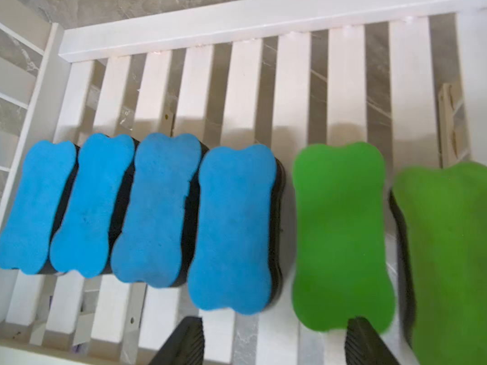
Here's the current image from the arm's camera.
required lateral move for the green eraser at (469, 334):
right
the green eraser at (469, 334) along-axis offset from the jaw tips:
6 mm
